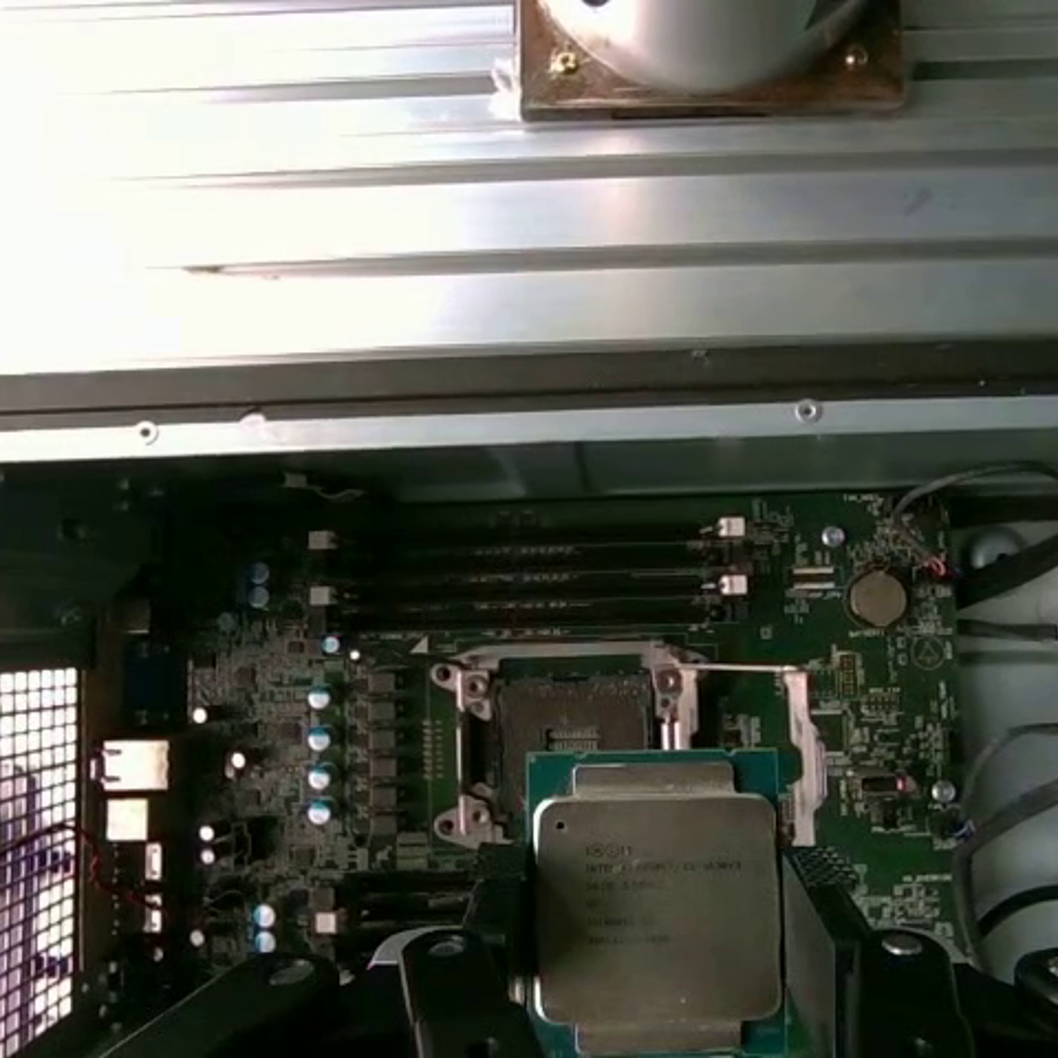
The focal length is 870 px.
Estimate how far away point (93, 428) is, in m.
0.18
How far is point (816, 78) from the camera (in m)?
0.35
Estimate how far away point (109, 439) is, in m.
0.18
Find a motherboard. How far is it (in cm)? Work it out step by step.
Position in the image: (391, 655)
Edges: (188, 735), (957, 717)
Size in the image = sqrt((957 - 188)^2 + (735 - 717)^2) = 769 px
Actual size: about 28.4 cm
Distance = focal length * actual size / size in the image = 870 * 28.4 / 769 = 32.1 cm
